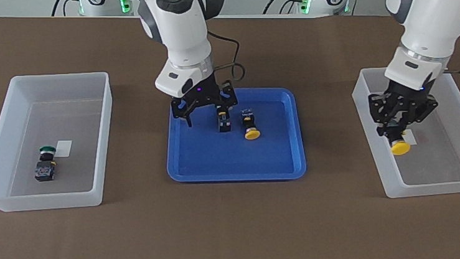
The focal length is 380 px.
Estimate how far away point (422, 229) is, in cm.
86.3
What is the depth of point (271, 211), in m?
0.879
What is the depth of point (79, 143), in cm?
96.5
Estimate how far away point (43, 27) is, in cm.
120.5
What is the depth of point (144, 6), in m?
0.751
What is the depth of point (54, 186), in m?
0.901
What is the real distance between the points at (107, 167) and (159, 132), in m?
0.152
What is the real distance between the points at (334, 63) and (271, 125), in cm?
29.6
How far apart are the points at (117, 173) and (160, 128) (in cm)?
15.6
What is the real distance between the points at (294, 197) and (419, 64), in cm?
41.5
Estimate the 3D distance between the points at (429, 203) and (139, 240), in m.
0.677
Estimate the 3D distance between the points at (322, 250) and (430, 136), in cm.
43.7
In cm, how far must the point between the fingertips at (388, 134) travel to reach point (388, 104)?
10.1
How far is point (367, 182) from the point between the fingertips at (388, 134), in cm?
15.5
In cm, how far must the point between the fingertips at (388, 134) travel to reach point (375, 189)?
16.1
